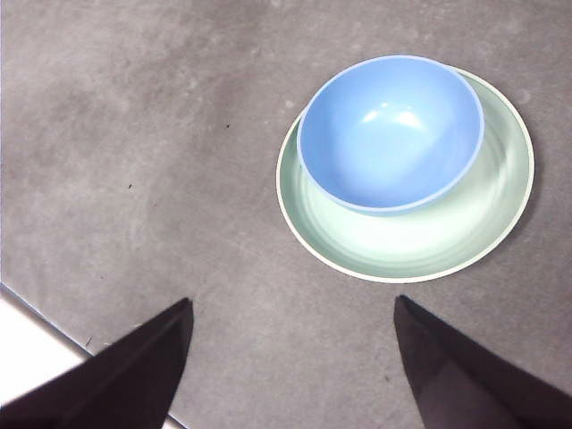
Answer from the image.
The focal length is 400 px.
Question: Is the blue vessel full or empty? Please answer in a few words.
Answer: It is empty.

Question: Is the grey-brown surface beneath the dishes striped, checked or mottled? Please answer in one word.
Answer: Mottled

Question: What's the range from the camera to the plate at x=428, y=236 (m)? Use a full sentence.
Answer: The range from the camera to the plate at x=428, y=236 is 0.318 metres.

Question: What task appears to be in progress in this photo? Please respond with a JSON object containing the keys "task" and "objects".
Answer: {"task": "placing a bowl on a plate or removing it from the plate", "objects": ["blue bowl", "pale green plate"]}

